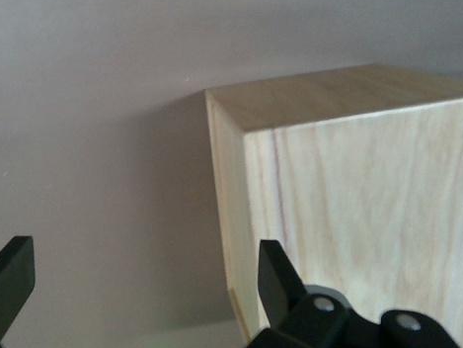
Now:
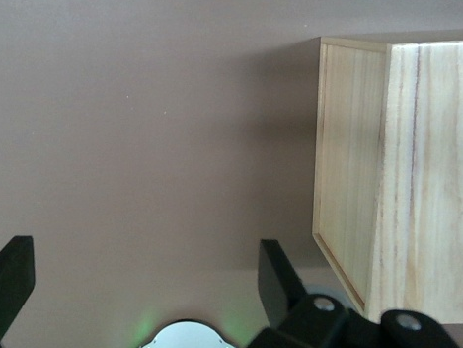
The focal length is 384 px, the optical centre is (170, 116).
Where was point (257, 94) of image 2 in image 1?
[146, 155]
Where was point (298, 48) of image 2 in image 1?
[183, 104]
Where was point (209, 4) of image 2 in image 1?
[78, 67]
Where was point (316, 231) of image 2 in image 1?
[230, 287]
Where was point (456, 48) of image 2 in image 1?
[313, 130]
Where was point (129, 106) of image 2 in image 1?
[8, 183]
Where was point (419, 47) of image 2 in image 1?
[273, 133]
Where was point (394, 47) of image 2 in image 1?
[247, 135]
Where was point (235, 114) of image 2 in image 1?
[126, 178]
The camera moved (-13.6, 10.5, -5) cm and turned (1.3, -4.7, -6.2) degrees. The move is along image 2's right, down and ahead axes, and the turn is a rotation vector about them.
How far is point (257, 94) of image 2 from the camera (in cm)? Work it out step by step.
Match in image 1: (146, 155)
Lens distortion: small
Without the rotation = (146, 155) rotated by (-1.3, 4.7, 6.2) degrees = (173, 163)
Parallax in x = 173 - 257 = -84 px
Pixels from centre = 173 - 170 = 3 px
Depth = (focal length · move right - pixels from centre · move ahead) / parallax = (384 · (-13.6) - 3 · (-5)) / (-84) = (-5222.4 - (-15)) / (-84) = -5207.4 / (-84) = 62.0 cm
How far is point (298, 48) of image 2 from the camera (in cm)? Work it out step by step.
Match in image 1: (183, 104)
Lens distortion: small
Without the rotation = (183, 104) rotated by (-1.3, 4.7, 6.2) degrees = (215, 116)
Parallax in x = 215 - 298 = -83 px
Pixels from centre = 215 - 170 = 45 px
Depth = (focal length · move right - pixels from centre · move ahead) / parallax = (384 · (-13.6) - 45 · (-5)) / (-83) = (-5222.4 - (-225)) / (-83) = -4997.4 / (-83) = 60.2 cm
